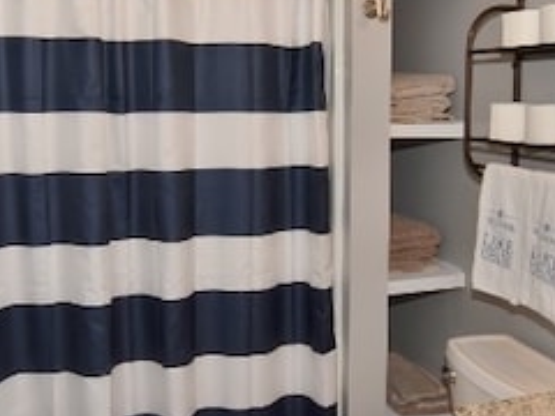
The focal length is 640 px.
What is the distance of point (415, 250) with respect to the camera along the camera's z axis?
2.16 meters

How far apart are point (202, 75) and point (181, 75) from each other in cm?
6

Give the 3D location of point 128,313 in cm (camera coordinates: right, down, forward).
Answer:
(-43, 30, 185)

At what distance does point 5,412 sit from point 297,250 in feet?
3.07

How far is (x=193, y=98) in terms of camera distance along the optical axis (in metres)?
1.82

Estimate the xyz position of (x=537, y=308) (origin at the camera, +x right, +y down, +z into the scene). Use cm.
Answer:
(67, 26, 168)

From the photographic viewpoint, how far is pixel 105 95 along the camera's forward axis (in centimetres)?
174

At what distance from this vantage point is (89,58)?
170cm

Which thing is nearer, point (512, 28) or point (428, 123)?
point (512, 28)

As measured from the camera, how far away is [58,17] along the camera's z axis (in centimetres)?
167

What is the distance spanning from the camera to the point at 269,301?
1967 mm

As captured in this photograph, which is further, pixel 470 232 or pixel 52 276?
pixel 470 232

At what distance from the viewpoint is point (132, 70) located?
5.75 ft

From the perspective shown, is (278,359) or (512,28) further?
(278,359)

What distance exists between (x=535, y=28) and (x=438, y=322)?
1131mm

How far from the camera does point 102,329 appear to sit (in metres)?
1.81

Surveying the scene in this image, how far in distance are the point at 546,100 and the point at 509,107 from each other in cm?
12

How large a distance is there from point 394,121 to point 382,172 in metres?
0.19

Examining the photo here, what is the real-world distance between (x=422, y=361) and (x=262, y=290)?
2.84 ft

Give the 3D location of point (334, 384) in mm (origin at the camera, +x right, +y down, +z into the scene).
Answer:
(177, 553, 2054)

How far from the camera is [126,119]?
5.81 feet
